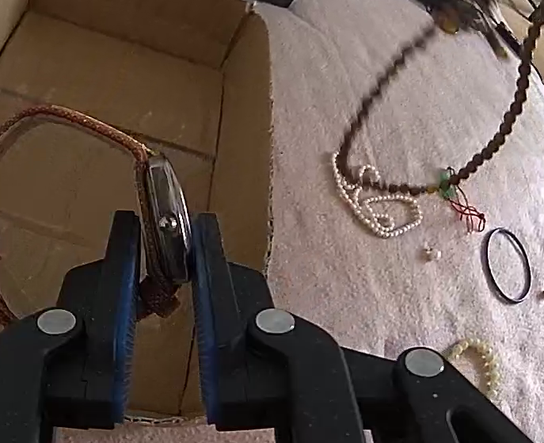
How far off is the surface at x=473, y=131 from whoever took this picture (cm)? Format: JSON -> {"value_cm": 47}
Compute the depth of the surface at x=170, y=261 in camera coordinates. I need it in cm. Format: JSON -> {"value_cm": 11}
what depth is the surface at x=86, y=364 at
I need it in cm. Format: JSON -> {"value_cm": 8}
